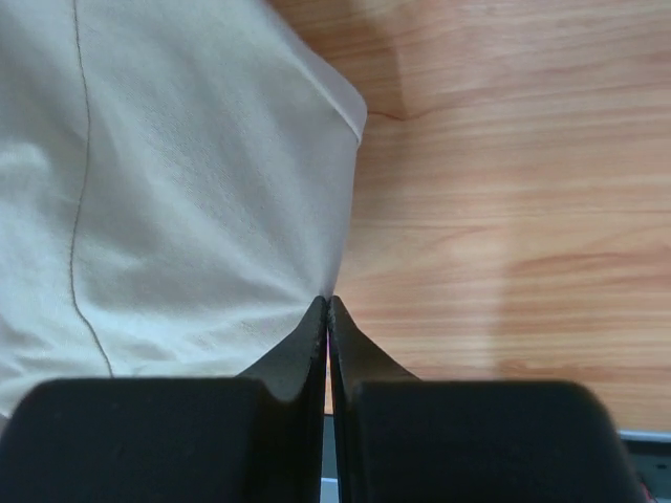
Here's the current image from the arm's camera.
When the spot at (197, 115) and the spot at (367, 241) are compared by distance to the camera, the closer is the spot at (197, 115).
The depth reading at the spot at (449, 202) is 0.192 m.
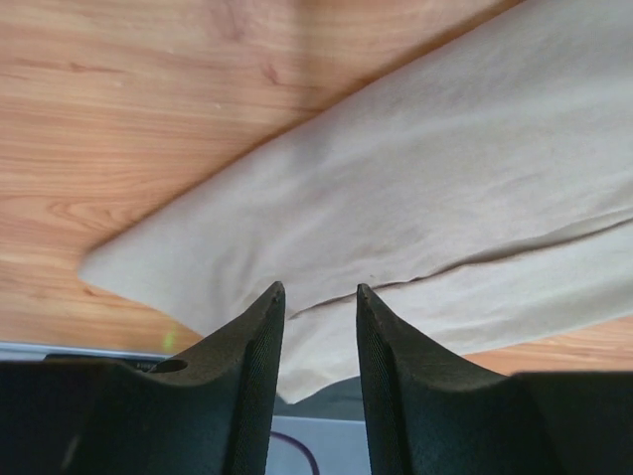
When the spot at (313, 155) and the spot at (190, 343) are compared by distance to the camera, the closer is the spot at (313, 155).
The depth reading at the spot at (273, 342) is 0.112 m.
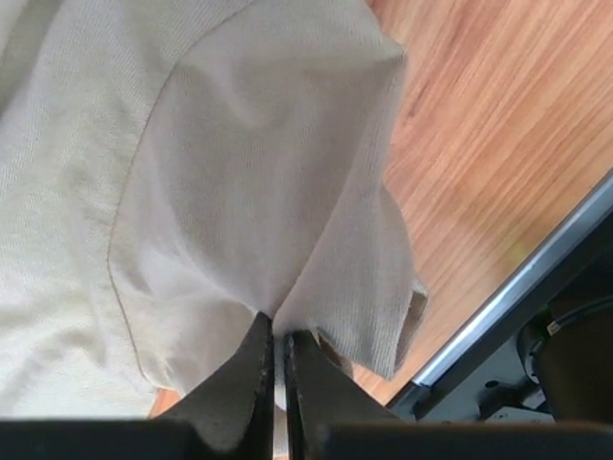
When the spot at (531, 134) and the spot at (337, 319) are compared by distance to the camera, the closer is the spot at (337, 319).
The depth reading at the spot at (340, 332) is 0.138 m.
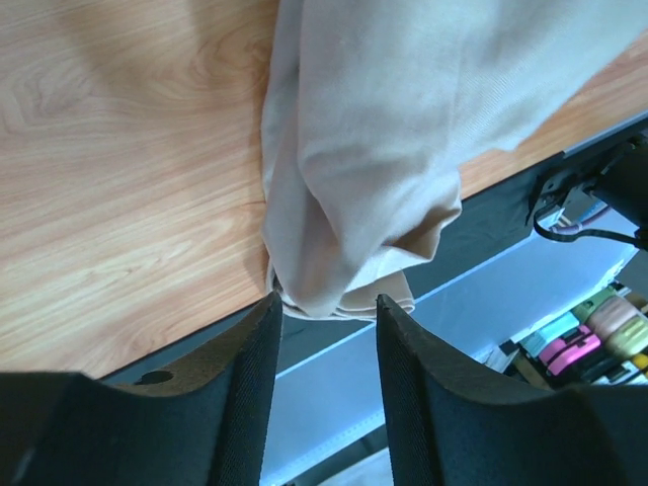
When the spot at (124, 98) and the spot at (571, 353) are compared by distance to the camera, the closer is the spot at (124, 98).
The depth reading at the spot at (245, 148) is 0.190 m.
